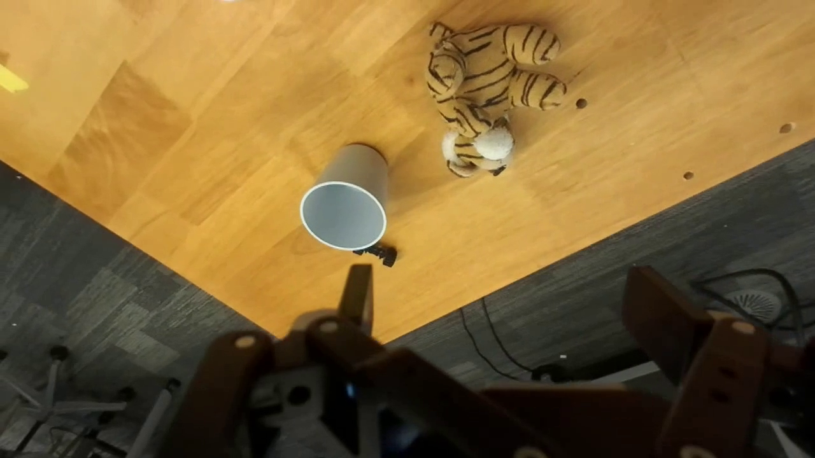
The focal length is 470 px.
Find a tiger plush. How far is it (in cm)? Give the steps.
Location: (479, 84)
Edges: (494, 174), (497, 26)
Size in the image = √((497 − 494)² + (174 − 26)²) = 148 px
Actual size ≈ 11.6 cm
Depth = focal length × actual size ÷ size in the image = 470 × 11.6 ÷ 148 = 36.8 cm
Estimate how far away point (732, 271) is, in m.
1.44
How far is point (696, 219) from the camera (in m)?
1.34
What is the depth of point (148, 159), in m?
0.50
